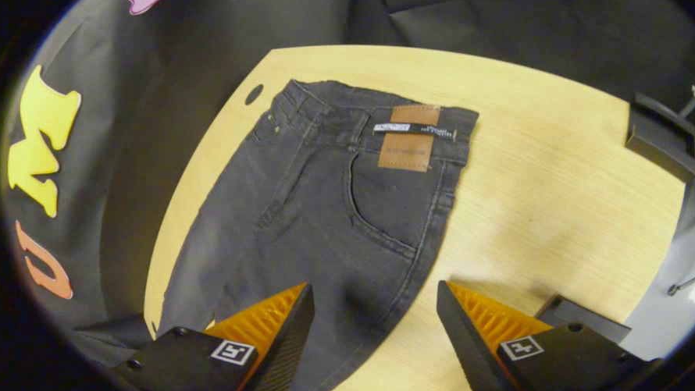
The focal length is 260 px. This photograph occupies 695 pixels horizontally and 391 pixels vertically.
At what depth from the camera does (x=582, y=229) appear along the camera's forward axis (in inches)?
4.76

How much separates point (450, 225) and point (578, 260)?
0.104 m

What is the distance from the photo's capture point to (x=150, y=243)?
59.4 cm

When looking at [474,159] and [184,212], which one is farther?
[184,212]

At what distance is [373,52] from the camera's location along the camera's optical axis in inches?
12.65

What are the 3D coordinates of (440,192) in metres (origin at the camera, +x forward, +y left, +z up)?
(0.189, -0.072, 0.003)

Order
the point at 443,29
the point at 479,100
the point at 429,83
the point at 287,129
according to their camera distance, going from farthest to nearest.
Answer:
1. the point at 443,29
2. the point at 287,129
3. the point at 429,83
4. the point at 479,100

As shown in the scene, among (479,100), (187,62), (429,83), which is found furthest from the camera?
(187,62)

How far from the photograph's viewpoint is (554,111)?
0.508 feet

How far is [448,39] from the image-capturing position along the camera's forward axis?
0.635m

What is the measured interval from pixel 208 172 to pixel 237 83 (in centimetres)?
30.6

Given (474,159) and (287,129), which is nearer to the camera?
(474,159)

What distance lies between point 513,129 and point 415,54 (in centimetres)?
18.0

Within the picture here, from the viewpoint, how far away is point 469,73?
8.55 inches

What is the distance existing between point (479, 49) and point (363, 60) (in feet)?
1.847

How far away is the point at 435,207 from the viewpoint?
0.614 feet

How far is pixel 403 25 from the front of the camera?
0.657 meters

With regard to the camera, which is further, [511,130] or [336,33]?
[336,33]

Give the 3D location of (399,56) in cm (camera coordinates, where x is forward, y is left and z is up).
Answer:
(28.7, -6.4, 20.7)

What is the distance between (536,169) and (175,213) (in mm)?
680

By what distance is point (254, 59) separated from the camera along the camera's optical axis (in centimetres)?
58.0

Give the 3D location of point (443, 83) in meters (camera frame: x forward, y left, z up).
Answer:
(0.231, -0.098, 0.133)

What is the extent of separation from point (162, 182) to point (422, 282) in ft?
2.253
